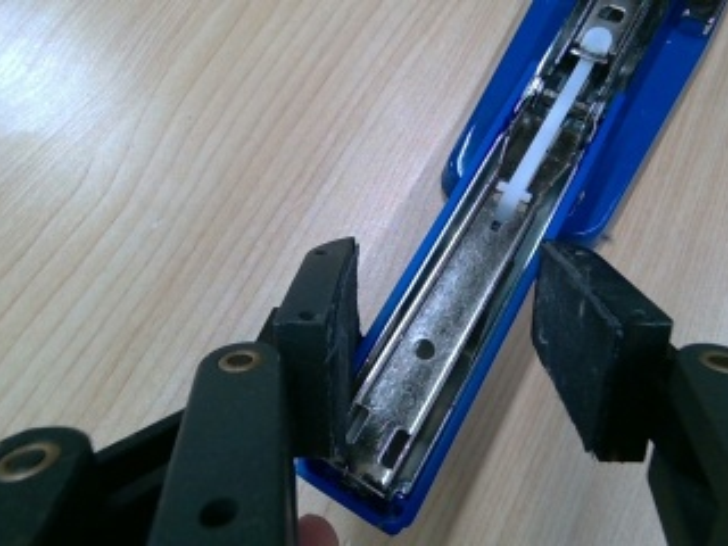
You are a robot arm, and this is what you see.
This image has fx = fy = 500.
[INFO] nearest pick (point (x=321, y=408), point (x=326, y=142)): point (x=321, y=408)
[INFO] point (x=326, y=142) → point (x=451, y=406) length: 9.5 centimetres
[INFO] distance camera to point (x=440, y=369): 10.8 centimetres
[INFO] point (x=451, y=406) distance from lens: 10.7 centimetres
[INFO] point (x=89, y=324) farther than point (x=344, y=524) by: 3.6 centimetres
